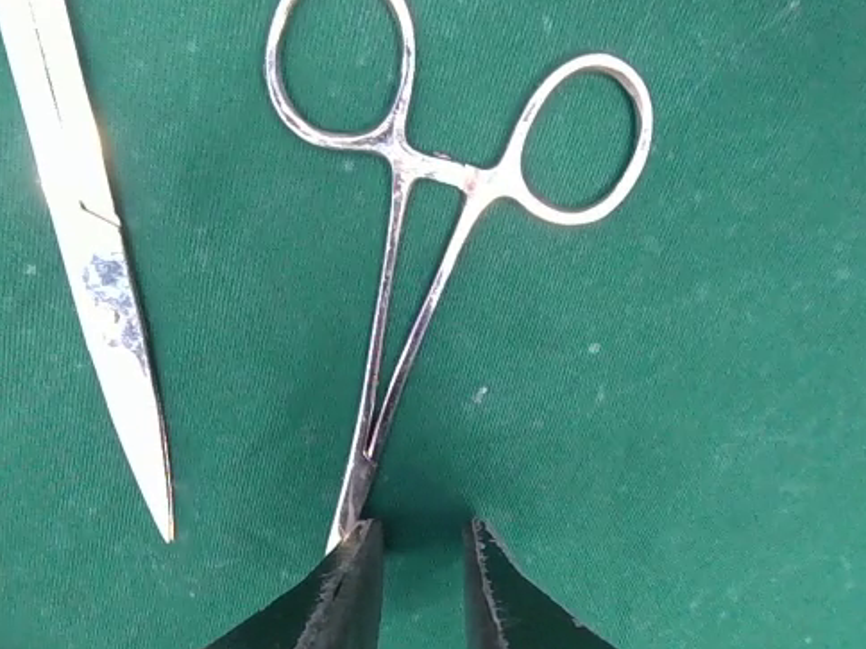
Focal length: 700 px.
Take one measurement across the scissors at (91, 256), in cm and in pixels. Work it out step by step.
Real size ≈ 1.1 cm
Edge pixels: (63, 264), (122, 248)
Size in the image = √((122 − 63)² + (264 − 248)²) = 61 px
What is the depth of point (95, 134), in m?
0.112
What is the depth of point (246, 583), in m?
0.150
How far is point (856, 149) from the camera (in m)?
0.128
